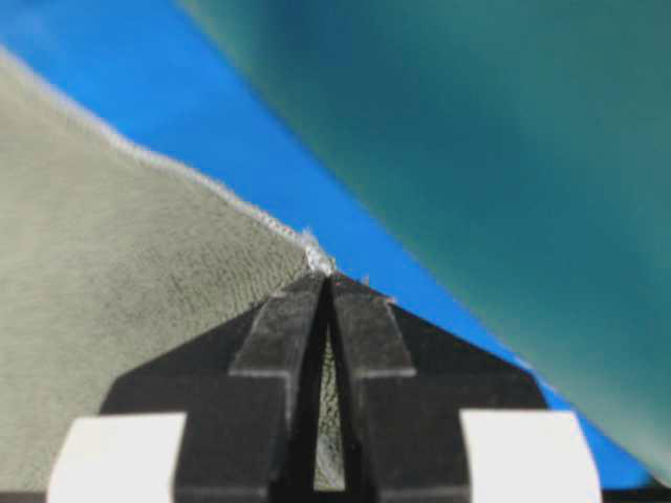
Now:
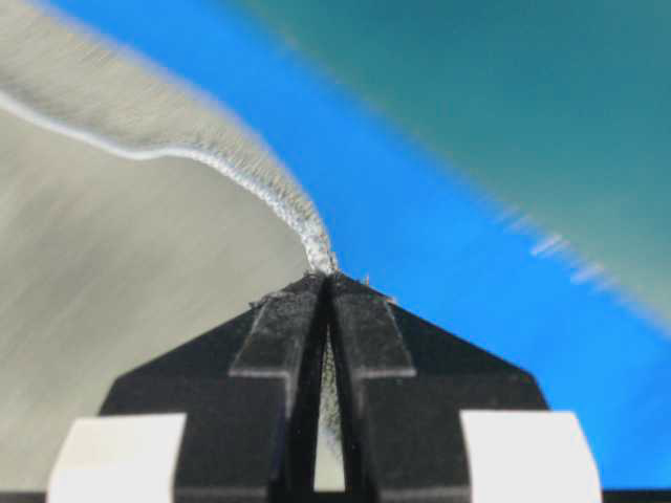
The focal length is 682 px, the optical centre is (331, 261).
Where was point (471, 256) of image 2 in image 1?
hidden
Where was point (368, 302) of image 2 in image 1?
on the gripper
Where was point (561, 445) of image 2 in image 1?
on the gripper
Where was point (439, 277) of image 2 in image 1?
hidden
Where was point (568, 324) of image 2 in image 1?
hidden
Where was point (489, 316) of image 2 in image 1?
hidden
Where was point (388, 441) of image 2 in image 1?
on the gripper
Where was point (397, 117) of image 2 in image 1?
[432, 266]
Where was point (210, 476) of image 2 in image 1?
on the gripper
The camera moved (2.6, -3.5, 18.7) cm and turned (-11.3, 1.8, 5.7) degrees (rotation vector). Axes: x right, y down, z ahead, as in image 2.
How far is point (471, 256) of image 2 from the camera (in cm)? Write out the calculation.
Match in image 1: hidden, so can't triangulate
Estimated depth ≈ 43.8 cm
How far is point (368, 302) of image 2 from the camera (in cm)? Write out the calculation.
Match in image 1: it moves with the camera, so can't triangulate
Estimated depth ≈ 12.6 cm
